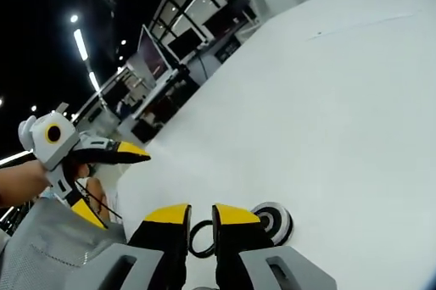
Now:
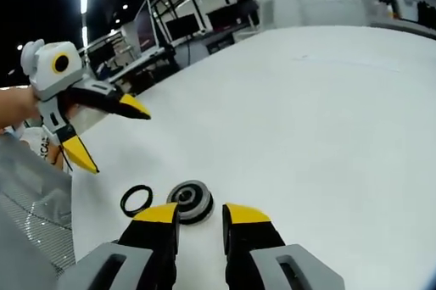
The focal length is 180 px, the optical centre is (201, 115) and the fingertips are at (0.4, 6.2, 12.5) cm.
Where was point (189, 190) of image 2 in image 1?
[265, 215]
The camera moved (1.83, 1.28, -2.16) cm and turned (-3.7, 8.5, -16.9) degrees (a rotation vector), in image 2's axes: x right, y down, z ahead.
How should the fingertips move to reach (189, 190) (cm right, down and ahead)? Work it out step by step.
Match in image 1: (265, 215)
Lens distortion: too large to triangulate
Estimated depth ≈ 15.4 cm
Right of the camera ≈ -1.1 cm
Down from the camera ≈ 6.8 cm
From the fingertips = (right, down, depth) - fingertips = (-1.1, 6.8, 15.4) - (0.4, 6.2, 12.5) = (-1.5, 0.6, 2.9) cm
Would the fingertips close on that exact spot? no
